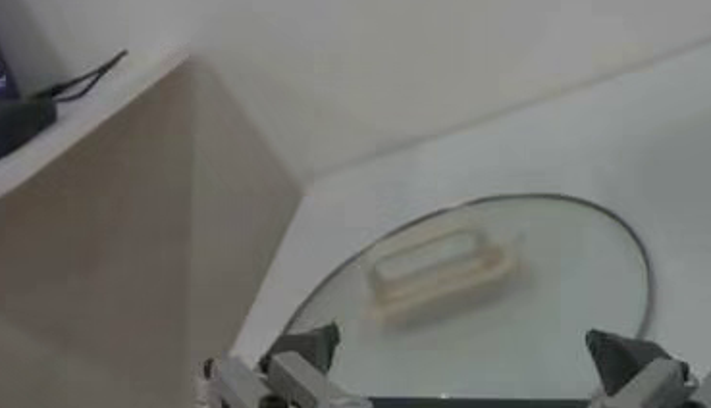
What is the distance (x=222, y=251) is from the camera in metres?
0.865

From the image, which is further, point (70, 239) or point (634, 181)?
point (70, 239)

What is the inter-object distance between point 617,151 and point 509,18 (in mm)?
210

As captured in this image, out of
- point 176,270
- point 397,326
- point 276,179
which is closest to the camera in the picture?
point 397,326

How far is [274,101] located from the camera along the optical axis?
75.3 cm

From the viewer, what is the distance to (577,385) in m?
0.347

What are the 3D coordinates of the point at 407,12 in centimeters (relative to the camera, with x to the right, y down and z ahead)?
(5.7, -20.7, 67.8)

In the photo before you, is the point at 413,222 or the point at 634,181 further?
the point at 413,222

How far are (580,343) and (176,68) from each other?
1.841ft

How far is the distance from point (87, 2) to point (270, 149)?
0.253 meters

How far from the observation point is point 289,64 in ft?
2.391

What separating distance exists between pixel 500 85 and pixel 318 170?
0.793ft

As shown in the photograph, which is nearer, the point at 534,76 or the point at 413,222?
the point at 413,222

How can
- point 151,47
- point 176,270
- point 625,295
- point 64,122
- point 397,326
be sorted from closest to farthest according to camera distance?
point 625,295 < point 397,326 < point 64,122 < point 151,47 < point 176,270

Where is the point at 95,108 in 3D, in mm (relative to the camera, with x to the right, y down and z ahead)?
(-220, -83, 574)

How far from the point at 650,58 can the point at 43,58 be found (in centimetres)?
68.9

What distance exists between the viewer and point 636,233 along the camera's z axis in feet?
1.413

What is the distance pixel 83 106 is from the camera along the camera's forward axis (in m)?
0.596

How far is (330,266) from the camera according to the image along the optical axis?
0.578 metres

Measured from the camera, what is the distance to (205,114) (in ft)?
2.543

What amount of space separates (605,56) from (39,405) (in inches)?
38.08

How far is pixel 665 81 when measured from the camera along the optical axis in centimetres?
59.8

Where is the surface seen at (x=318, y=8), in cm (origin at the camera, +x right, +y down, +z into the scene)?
(-3.8, -21.2, 69.3)
